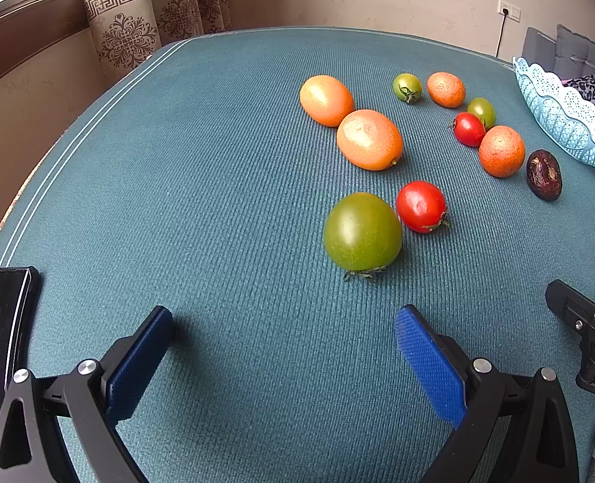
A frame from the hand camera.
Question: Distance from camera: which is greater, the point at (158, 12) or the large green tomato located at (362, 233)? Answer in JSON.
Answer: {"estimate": "point at (158, 12)"}

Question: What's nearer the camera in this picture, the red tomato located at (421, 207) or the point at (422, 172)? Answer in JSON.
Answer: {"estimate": "red tomato located at (421, 207)"}

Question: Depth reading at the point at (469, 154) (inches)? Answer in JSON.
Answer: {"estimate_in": 7.1}

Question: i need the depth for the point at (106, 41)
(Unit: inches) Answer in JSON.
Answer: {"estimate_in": 14.2}

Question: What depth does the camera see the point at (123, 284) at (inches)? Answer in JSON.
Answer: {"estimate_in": 4.9}

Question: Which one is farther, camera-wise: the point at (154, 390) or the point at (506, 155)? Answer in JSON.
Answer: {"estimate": "point at (506, 155)"}

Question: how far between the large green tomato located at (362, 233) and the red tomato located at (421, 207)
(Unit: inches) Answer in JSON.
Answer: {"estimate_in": 1.7}

